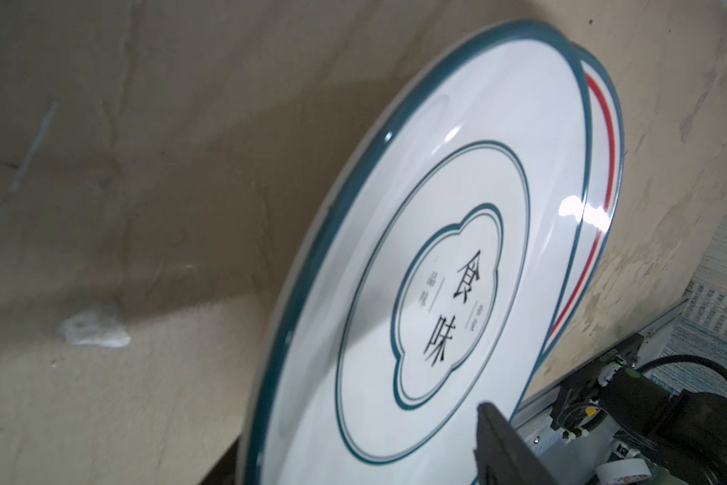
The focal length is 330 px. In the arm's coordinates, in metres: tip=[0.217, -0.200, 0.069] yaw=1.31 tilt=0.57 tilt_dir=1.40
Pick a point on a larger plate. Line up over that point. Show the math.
Larger plate: at (423, 297)
Spot straight below the gripper: (348, 379)
Error right in the picture: about 0.043 m
Error up in the picture: about 0.006 m
Picture right, in the arm's axes = (cos(yaw), sin(yaw)) = (cos(1.31), sin(1.31)) = (0.258, 0.966)
Picture up, in the arm's axes = (-sin(yaw), cos(yaw)) = (-0.966, 0.258)
Move = error right * picture right + error up * picture up = 0.043 * (0.258, 0.966) + 0.006 * (-0.966, 0.258) = (0.005, 0.043) m
Goal = tip + move = (0.217, -0.200) + (0.005, 0.043) = (0.222, -0.157) m
Length of the move = sqrt(0.005^2 + 0.043^2) = 0.043 m
Lined up before the move (within 0.02 m)? 0.043 >= 0.02, so no
